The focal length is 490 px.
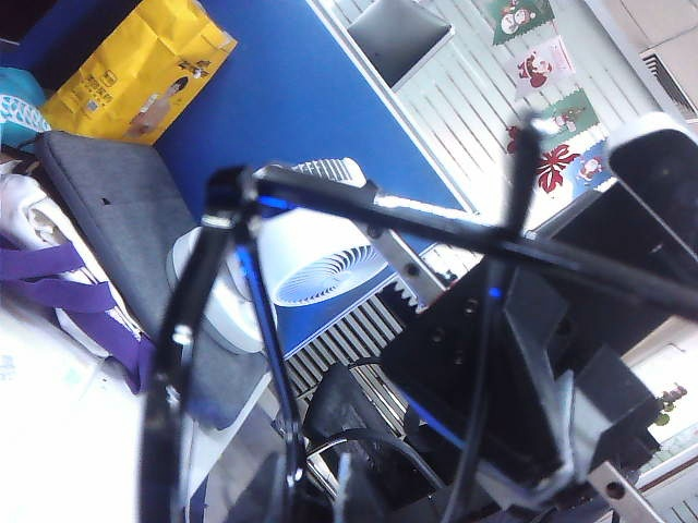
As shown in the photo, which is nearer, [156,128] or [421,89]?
[156,128]

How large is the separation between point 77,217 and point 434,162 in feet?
1.73

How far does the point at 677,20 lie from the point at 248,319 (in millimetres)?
2624

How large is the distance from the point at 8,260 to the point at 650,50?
2737mm

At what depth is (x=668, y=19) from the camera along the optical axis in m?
2.34

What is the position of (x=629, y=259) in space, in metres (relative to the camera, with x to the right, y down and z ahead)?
(0.094, -0.001, 0.173)

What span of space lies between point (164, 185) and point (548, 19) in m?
1.94

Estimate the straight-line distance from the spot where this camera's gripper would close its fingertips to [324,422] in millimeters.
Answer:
1576

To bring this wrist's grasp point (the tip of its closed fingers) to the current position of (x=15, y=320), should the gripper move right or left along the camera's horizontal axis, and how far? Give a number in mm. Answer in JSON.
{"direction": "left", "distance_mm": 337}

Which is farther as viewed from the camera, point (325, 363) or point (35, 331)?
point (325, 363)

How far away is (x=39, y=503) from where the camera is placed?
414 mm

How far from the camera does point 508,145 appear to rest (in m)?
2.20

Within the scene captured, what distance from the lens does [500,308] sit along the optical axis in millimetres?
151

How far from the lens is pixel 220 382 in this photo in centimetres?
69.0

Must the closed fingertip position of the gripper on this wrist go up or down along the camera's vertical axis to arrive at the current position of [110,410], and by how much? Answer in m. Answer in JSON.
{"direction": "down", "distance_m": 0.122}

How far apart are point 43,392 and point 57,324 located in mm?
98

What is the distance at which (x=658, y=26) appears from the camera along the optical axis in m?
2.35

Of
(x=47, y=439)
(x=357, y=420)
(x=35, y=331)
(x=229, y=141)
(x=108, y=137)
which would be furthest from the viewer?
(x=357, y=420)

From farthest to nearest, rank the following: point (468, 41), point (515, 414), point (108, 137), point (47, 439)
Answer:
point (468, 41) → point (108, 137) → point (47, 439) → point (515, 414)

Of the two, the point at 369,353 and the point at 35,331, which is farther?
the point at 369,353

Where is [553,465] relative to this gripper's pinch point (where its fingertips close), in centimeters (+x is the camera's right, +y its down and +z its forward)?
(4.7, 0.2, 0.3)

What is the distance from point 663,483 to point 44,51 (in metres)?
2.42

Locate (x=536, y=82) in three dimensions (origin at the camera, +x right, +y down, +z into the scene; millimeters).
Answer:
(767, -781, 2148)

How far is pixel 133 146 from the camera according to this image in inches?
30.20

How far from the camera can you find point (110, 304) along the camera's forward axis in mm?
556

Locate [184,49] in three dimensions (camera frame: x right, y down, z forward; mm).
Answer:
(-245, -302, 704)

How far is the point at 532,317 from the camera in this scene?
15.3 cm
